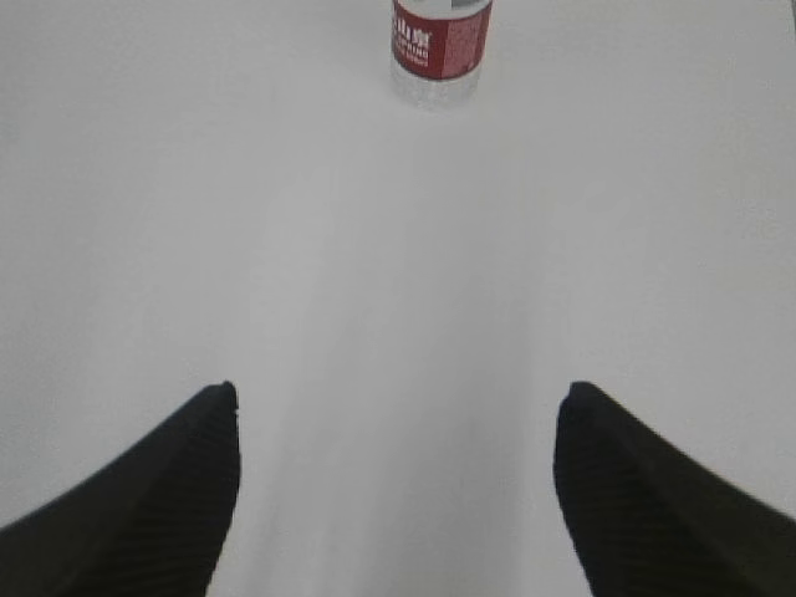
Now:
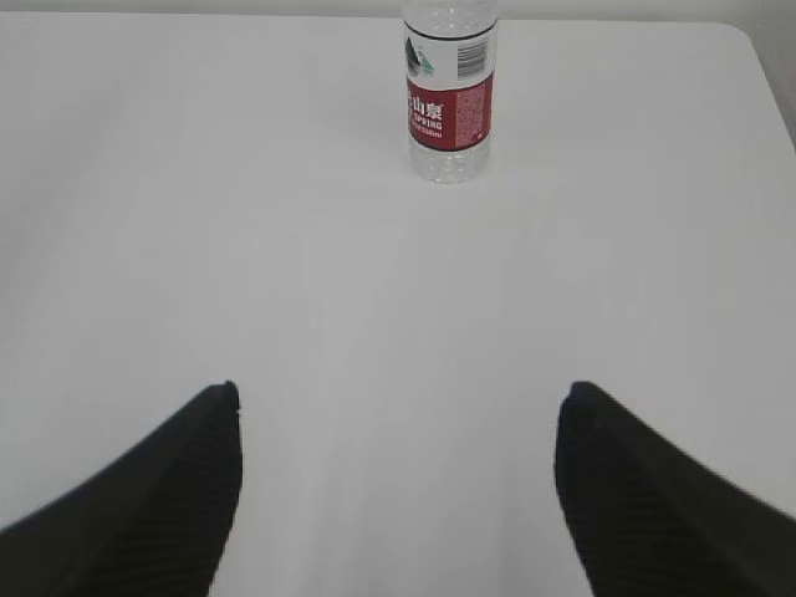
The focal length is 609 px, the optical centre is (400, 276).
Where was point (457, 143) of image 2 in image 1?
[444, 73]
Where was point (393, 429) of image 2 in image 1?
[357, 396]
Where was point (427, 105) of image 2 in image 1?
[413, 30]
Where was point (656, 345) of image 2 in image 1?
[626, 319]
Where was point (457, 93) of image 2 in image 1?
[448, 24]
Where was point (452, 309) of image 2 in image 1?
[425, 266]
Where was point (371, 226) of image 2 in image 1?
[345, 161]
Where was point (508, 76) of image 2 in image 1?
out of view
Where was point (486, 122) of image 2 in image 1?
[479, 52]
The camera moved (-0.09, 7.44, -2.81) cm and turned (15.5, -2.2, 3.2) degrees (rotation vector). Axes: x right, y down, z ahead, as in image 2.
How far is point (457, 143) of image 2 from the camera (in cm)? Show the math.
In image 1: (444, 73)
Lens distortion: small
Corrected for the turn = (444, 73) rotated by (-15.5, 2.2, -3.2) degrees = (458, 242)
Disparity in y = 242 − 143 = 99 px
Pixels from centre = 242 − 276 = -34 px
Depth = (focal length × move down − pixels from centre × move ahead) ÷ disparity = (609 × 7.44 − (-34) × (-2.81)) ÷ 99 = (4530.96 − 95.54) ÷ 99 = 4435.42 ÷ 99 = 44.8 cm
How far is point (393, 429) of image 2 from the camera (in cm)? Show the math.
In image 1: (357, 396)
Lens distortion: small
Corrected for the turn = (357, 396) rotated by (-15.5, 2.2, -3.2) degrees = (390, 583)
Disparity in y = 583 − 429 = 154 px
Pixels from centre = 583 − 276 = 307 px
Depth = (focal length × move down − pixels from centre × move ahead) ÷ disparity = (609 × 7.44 − 307 × (-2.81)) ÷ 154 = (4530.96 − (-862.67)) ÷ 154 = 5393.63 ÷ 154 = 35.0 cm
